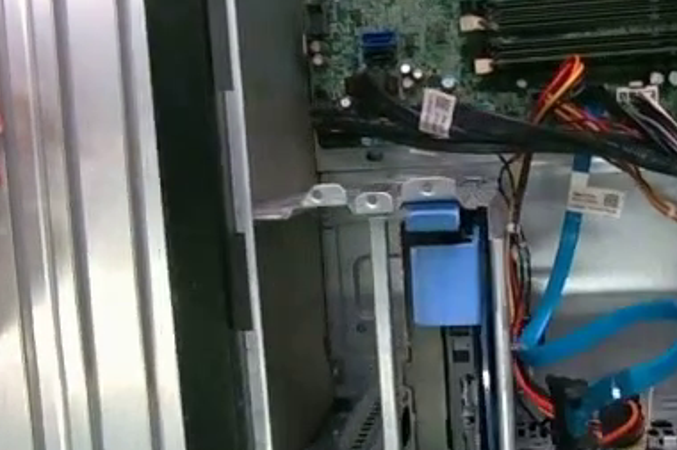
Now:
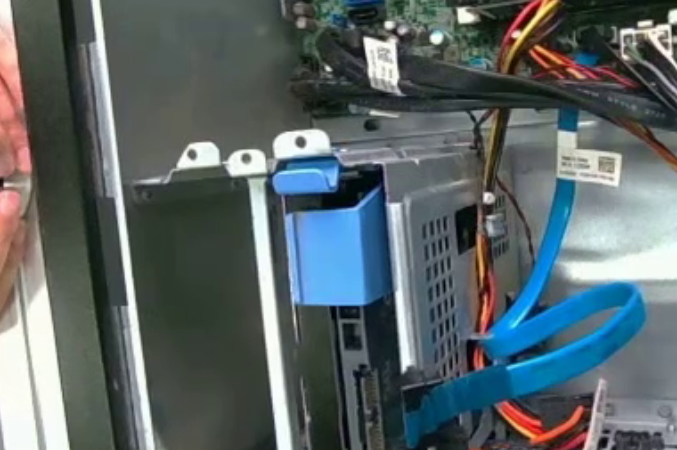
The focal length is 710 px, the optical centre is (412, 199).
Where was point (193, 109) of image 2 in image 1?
[264, 145]
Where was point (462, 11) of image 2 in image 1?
[481, 63]
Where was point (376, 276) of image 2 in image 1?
[483, 300]
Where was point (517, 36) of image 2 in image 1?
[551, 95]
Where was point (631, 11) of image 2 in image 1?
[616, 70]
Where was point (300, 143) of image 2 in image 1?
[426, 188]
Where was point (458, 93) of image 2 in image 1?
[499, 139]
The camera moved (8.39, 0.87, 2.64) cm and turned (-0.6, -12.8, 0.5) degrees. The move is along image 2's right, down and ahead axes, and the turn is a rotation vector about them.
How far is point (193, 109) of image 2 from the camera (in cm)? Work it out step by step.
Match in image 1: (264, 145)
Lens distortion: small
Corrected for the turn = (264, 145) rotated by (0.6, 12.8, -0.5) degrees = (424, 139)
Parallax in x = 424 - 193 = 231 px
Pixels from centre = 424 - 412 = 12 px
Depth = (focal length * move right - pixels from centre * move ahead) / parallax = (710 * 8.39 - 12 * 2.64) / 231 = (5956.9 - 31.68) / 231 = 5925.22 / 231 = 25.7 cm
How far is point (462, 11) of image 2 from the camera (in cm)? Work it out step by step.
Match in image 1: (481, 63)
Lens distortion: small
Corrected for the turn = (481, 63) rotated by (0.6, 12.8, -0.5) degrees = (647, 47)
Parallax in x = 647 - 462 = 185 px
Pixels from centre = 647 - 412 = 235 px
Depth = (focal length * move right - pixels from centre * move ahead) / parallax = (710 * 8.39 - 235 * 2.64) / 185 = (5956.9 - 620.4) / 185 = 5336.5 / 185 = 28.8 cm
